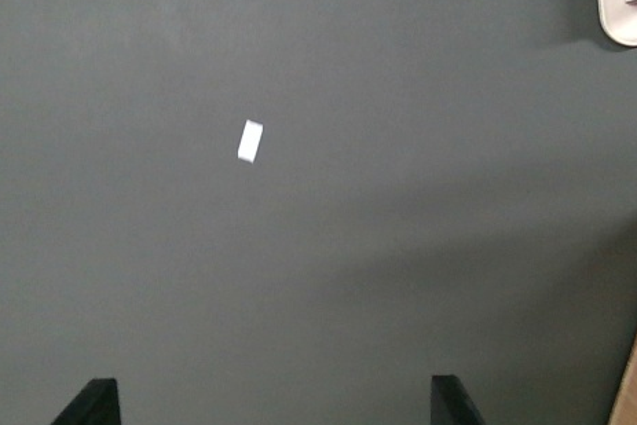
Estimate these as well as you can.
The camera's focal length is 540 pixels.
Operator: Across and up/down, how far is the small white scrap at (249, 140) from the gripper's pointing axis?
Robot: 47 mm to the left and 58 mm up
